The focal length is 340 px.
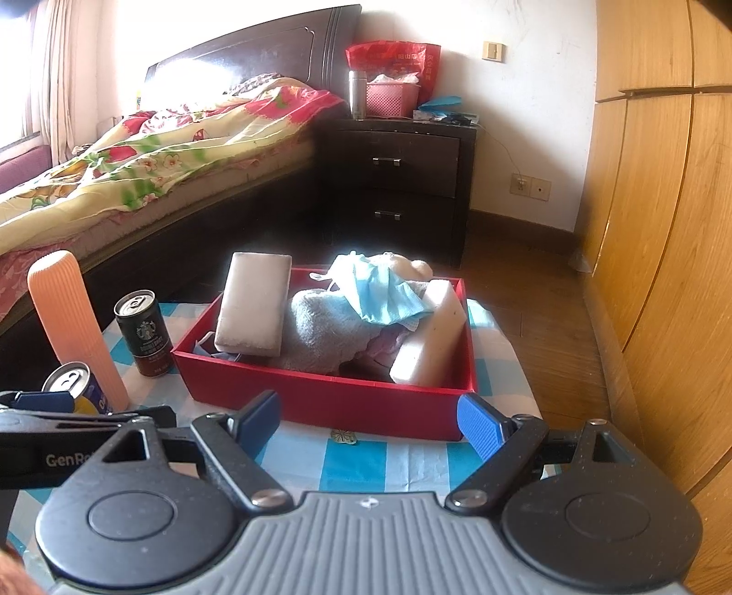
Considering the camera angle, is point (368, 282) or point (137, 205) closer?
point (368, 282)

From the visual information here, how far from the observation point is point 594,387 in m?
0.679

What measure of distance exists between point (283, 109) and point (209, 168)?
503 mm

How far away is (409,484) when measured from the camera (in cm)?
25.9

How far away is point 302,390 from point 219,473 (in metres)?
0.217

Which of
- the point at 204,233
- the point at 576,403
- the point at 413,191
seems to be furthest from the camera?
the point at 413,191

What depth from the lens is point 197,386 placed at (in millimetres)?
308

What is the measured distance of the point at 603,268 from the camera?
2.665ft

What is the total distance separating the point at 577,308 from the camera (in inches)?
37.47

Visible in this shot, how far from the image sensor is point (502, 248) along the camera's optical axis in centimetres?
127.2

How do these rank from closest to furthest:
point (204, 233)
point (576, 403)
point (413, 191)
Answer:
point (576, 403) → point (204, 233) → point (413, 191)

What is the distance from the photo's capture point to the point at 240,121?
0.920 metres

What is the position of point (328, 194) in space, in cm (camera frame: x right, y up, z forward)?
(-14.0, 43.8, 115.2)

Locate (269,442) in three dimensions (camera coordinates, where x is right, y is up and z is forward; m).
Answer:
(-0.091, -0.114, 0.292)

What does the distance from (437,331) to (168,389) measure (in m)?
0.298

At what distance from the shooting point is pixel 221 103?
43.42 inches

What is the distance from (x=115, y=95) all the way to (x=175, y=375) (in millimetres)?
2895

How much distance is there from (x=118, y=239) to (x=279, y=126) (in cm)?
61.5

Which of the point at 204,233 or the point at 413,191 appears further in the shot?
the point at 413,191

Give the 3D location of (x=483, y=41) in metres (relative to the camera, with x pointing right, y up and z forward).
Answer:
(0.450, 1.077, 0.948)

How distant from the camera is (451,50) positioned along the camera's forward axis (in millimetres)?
1016

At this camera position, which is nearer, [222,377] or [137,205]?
[222,377]

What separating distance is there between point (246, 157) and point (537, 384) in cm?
90.8
